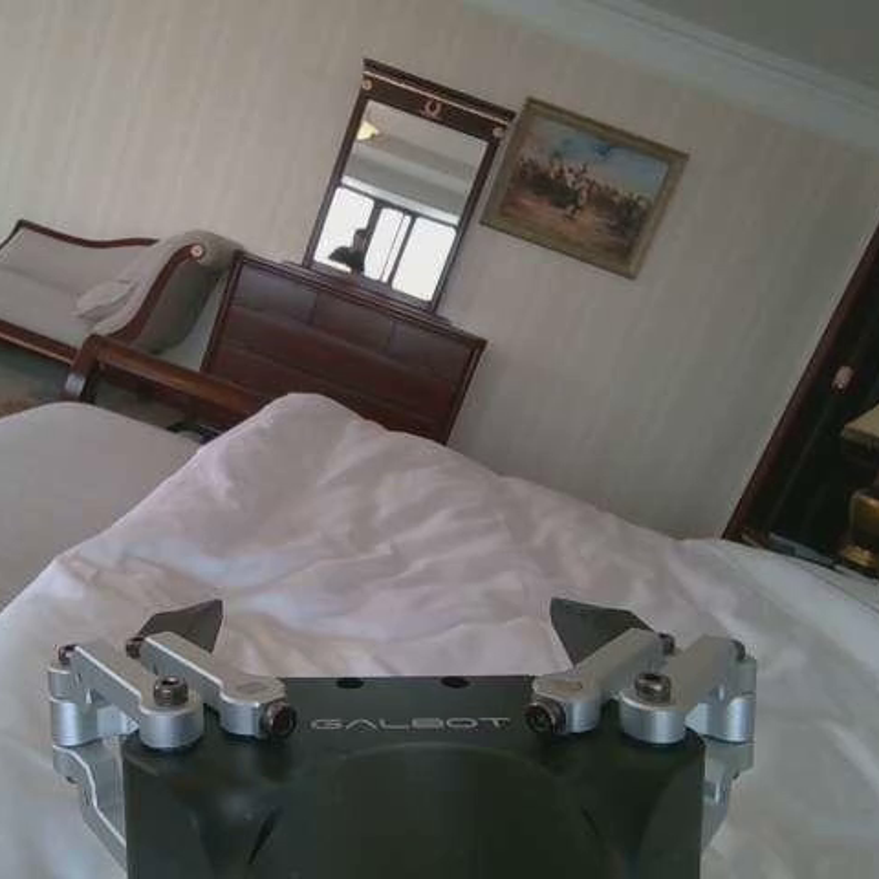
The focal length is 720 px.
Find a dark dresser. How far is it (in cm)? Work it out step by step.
Position in the image: (295, 328)
Edges: (218, 313), (470, 380)
Size in the image = sqrt((470 - 218)^2 + (380 - 313)^2) = 261 px
Real size ≈ 114.0 cm
Distance = focal length * real size / size in the image = 720 * 114.0 / 261 = 314.5 cm
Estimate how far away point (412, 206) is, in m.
3.476
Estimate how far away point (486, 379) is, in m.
3.642
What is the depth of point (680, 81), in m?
3.322
